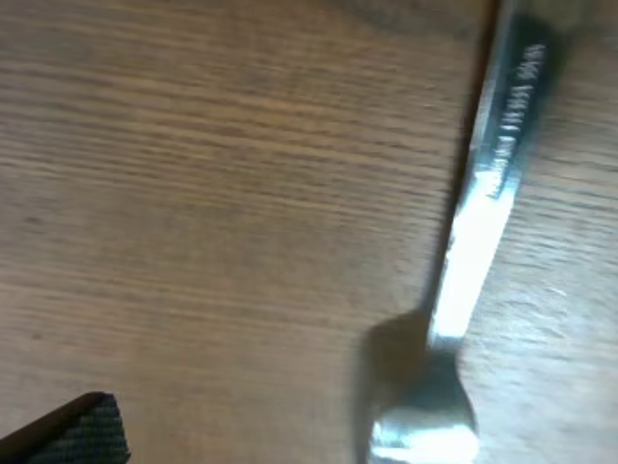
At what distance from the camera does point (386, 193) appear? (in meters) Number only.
0.125
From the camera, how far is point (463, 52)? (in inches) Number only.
4.2
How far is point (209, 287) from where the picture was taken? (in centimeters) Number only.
14.5
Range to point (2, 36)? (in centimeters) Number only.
12.0
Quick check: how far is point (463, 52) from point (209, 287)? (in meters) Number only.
0.081
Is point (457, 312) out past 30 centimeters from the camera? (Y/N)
N
